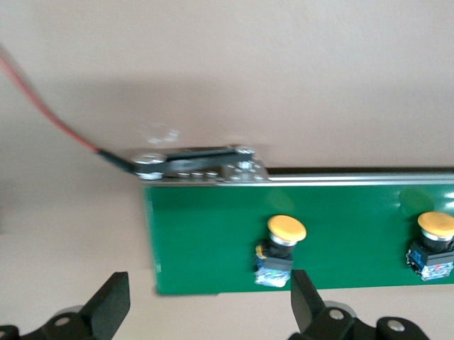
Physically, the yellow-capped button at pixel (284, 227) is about 1.6 inches in length.
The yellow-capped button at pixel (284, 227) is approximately 1.1 inches in width.
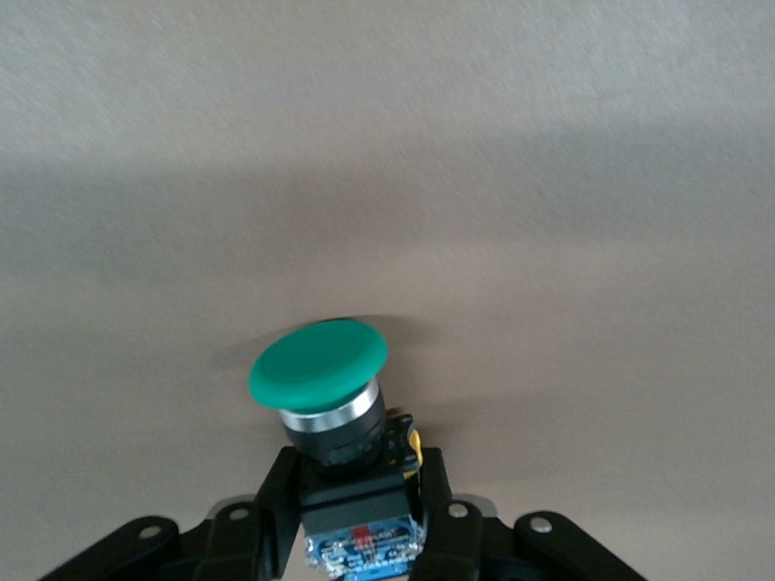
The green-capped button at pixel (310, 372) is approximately 1.5 inches in width.
